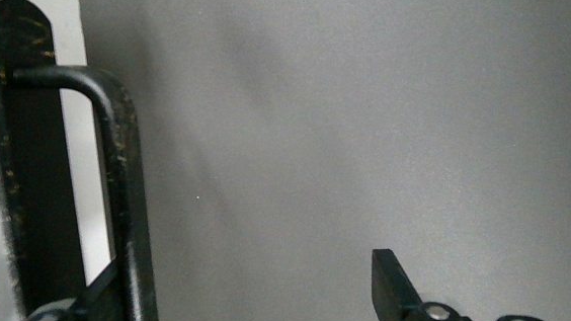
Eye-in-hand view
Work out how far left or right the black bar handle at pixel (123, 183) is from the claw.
Left: 1.5 inches
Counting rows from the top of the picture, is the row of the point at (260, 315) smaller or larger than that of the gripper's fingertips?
Larger
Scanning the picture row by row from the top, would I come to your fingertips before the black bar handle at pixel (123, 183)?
No
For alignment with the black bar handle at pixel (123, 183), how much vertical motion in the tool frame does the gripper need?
Up: 2.0 inches
